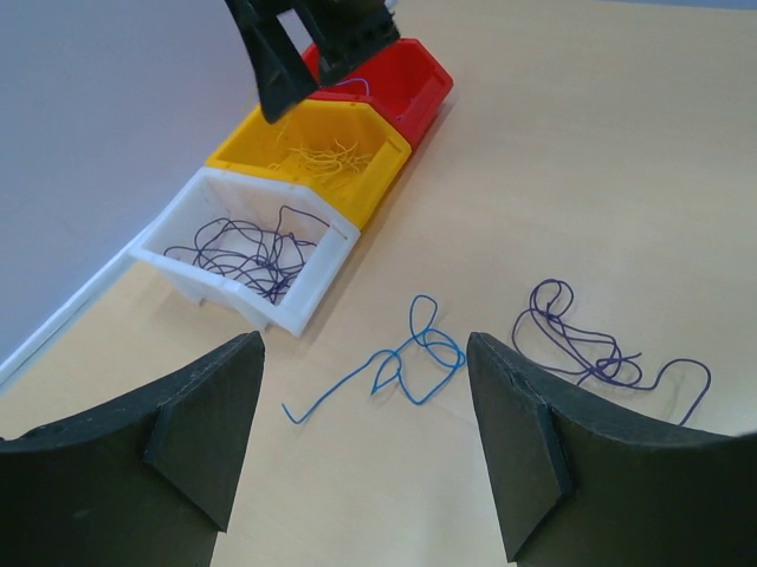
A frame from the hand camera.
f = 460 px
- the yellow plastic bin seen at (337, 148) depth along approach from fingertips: 38.5 centimeters
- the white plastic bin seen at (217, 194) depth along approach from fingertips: 30.6 centimeters
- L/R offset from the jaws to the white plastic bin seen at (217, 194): Left 16.8 centimeters
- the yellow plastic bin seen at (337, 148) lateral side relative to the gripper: Left
